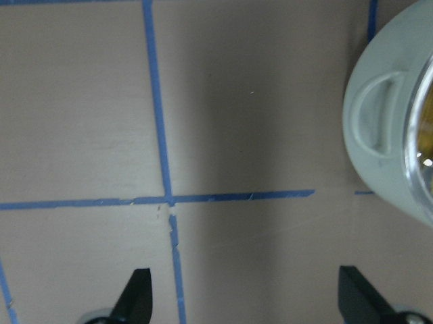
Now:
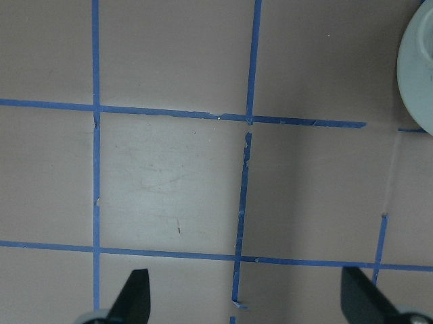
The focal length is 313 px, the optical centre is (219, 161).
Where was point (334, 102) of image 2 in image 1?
[272, 170]
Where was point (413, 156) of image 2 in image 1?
[376, 221]
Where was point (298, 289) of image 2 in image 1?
out of view
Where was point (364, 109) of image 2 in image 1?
[310, 174]
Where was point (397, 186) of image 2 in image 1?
[360, 256]
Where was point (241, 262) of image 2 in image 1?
out of view
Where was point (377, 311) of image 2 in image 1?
on the gripper
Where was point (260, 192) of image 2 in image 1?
[197, 279]
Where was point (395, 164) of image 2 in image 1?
[355, 232]
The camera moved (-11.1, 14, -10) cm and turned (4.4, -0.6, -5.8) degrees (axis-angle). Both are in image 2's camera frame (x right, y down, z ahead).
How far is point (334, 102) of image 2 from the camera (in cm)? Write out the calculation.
In image 1: (272, 170)
Lens distortion: small
Without the rotation = (272, 170) rotated by (-4.4, 0.6, 5.8) degrees = (273, 200)
Parallax in y = 200 - 102 = 98 px
Pixels from centre = 200 - 161 = 39 px
Depth = (focal length × move down - pixels from centre × move ahead) / parallax = (313 × 14 - 39 × (-10)) / 98 = (4382 - (-390)) / 98 = 4772 / 98 = 48.7 cm
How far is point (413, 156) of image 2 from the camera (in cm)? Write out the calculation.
In image 1: (376, 221)
Lens distortion: small
Without the rotation = (376, 221) rotated by (-4.4, 0.6, 5.8) degrees = (375, 263)
Parallax in y = 263 - 156 = 107 px
Pixels from centre = 263 - 161 = 102 px
Depth = (focal length × move down - pixels from centre × move ahead) / parallax = (313 × 14 - 102 × (-10)) / 107 = (4382 - (-1020)) / 107 = 5402 / 107 = 50.5 cm
